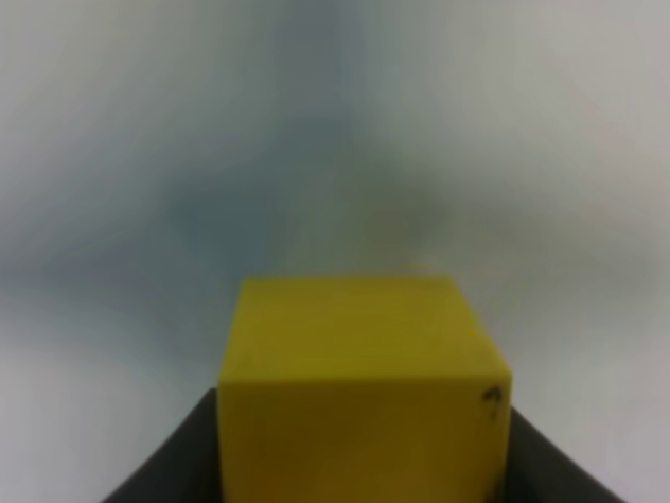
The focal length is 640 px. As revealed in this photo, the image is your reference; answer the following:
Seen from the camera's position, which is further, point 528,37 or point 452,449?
point 528,37

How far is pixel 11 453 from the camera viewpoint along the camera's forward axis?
0.158 m

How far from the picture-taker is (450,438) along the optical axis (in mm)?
87

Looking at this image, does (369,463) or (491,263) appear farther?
(491,263)

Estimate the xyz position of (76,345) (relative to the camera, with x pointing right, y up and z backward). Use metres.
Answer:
(-0.059, -0.021, -0.148)

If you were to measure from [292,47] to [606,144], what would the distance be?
0.219 ft

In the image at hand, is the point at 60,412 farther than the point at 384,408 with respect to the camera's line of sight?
Yes

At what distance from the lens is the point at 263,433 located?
8.6 cm

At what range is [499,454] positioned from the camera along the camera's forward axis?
0.088 metres

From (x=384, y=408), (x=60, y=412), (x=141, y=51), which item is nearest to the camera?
(x=384, y=408)

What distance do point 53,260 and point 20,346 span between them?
2.4 cm

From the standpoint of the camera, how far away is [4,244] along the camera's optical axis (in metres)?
0.138

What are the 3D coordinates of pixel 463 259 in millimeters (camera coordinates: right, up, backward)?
(28, -2, -141)

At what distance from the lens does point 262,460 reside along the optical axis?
8.7cm

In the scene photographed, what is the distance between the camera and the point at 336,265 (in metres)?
0.142

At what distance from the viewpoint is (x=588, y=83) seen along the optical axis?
5.02 inches

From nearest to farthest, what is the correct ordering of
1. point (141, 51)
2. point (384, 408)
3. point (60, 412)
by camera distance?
point (384, 408) < point (141, 51) < point (60, 412)

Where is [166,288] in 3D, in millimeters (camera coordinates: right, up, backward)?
(-37, -8, -143)

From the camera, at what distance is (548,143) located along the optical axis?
13.2 centimetres

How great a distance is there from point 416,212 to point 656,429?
3.28 inches

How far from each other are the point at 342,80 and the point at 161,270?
56 millimetres

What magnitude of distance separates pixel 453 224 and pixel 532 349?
3.7 cm

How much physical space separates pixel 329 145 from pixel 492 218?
3.8 centimetres
